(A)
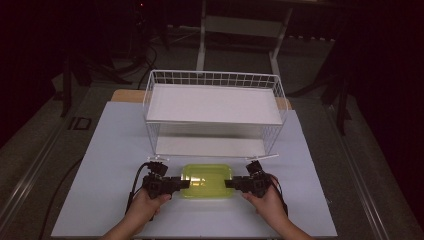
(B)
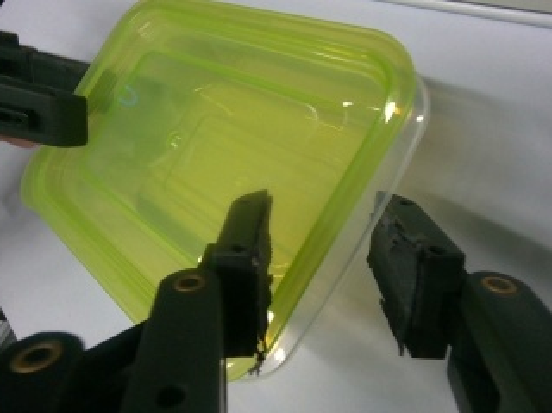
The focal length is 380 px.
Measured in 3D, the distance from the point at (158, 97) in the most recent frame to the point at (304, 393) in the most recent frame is 6 inches.
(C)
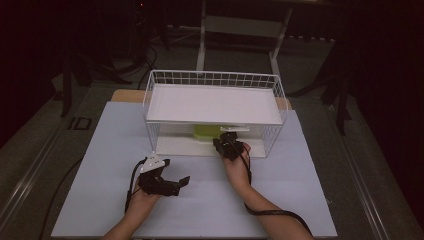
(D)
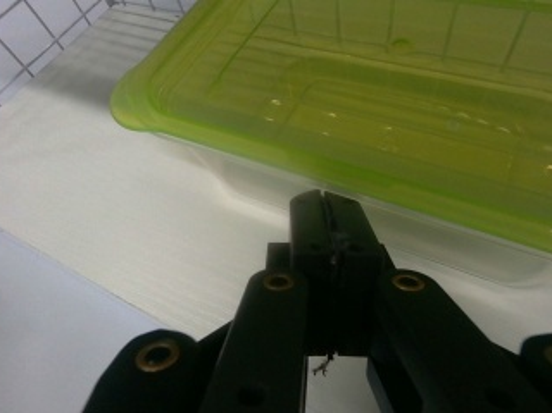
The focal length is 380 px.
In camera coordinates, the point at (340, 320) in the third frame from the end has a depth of 5 inches.
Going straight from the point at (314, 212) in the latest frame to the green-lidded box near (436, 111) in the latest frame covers 4 inches.
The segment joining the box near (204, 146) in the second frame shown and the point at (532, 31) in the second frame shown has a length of 6 inches.
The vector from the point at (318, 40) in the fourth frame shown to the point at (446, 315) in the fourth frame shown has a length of 6 inches.
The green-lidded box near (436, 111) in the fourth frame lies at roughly 6 inches from the camera.
